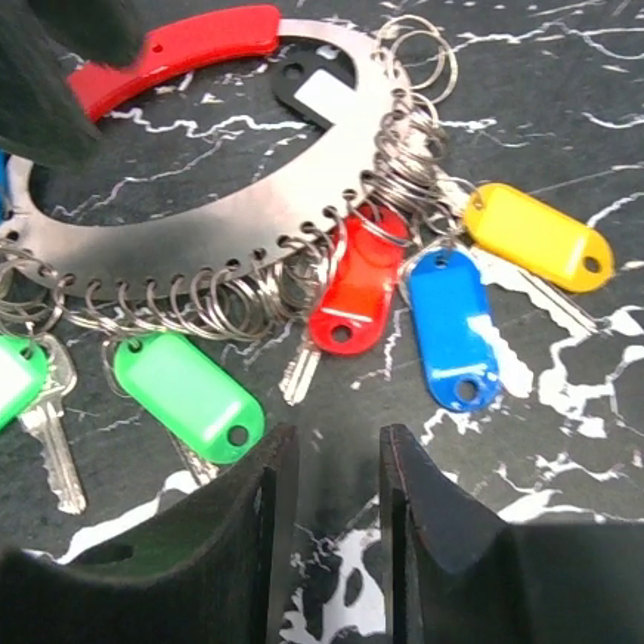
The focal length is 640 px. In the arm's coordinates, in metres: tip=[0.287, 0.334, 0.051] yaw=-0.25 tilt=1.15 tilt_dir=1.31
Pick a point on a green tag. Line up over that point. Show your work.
Green tag: at (170, 375)
Spot straight below the gripper: (338, 456)
Offset right in the picture ~ -0.047 m
Offset up in the picture ~ 0.021 m
Picture right, in the arm's axes = (cos(yaw), sin(yaw)) = (cos(-0.25), sin(-0.25)) = (0.969, -0.247)
Picture up, in the arm's axes = (-sin(yaw), cos(yaw)) = (0.247, 0.969)
Move = offset right * picture right + offset up * picture up = -0.047 * (0.969, -0.247) + 0.021 * (0.247, 0.969) = (-0.040, 0.032) m
Target = tip + move = (0.287, 0.334) + (-0.040, 0.032) = (0.247, 0.366) m
Distance to move = sqrt((-0.040)**2 + 0.032**2) = 0.051 m
Lined up already (within 0.02 m)? 0.051 >= 0.02, so no
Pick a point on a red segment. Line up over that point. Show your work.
Red segment: at (222, 36)
Spot straight below the gripper: (338, 456)
Offset right in the picture ~ -0.037 m
Offset up in the picture ~ 0.134 m
Picture right, in the arm's axes = (cos(yaw), sin(yaw)) = (cos(-0.25), sin(-0.25)) = (0.969, -0.247)
Picture up, in the arm's axes = (-sin(yaw), cos(yaw)) = (0.247, 0.969)
Move = offset right * picture right + offset up * picture up = -0.037 * (0.969, -0.247) + 0.134 * (0.247, 0.969) = (-0.003, 0.139) m
Target = tip + move = (0.287, 0.334) + (-0.003, 0.139) = (0.284, 0.473) m
Distance to move = sqrt((-0.003)**2 + 0.139**2) = 0.139 m
Lined up already (within 0.02 m)? 0.139 >= 0.02, so no
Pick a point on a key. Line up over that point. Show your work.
Key: at (43, 414)
Spot straight below the gripper: (338, 456)
Offset right in the picture ~ -0.084 m
Offset up in the picture ~ 0.011 m
Picture right, in the arm's axes = (cos(yaw), sin(yaw)) = (cos(-0.25), sin(-0.25)) = (0.969, -0.247)
Picture up, in the arm's axes = (-sin(yaw), cos(yaw)) = (0.247, 0.969)
Move = offset right * picture right + offset up * picture up = -0.084 * (0.969, -0.247) + 0.011 * (0.247, 0.969) = (-0.079, 0.031) m
Target = tip + move = (0.287, 0.334) + (-0.079, 0.031) = (0.208, 0.365) m
Distance to move = sqrt((-0.079)**2 + 0.031**2) = 0.085 m
Lined up already (within 0.02 m)? 0.085 >= 0.02, so no
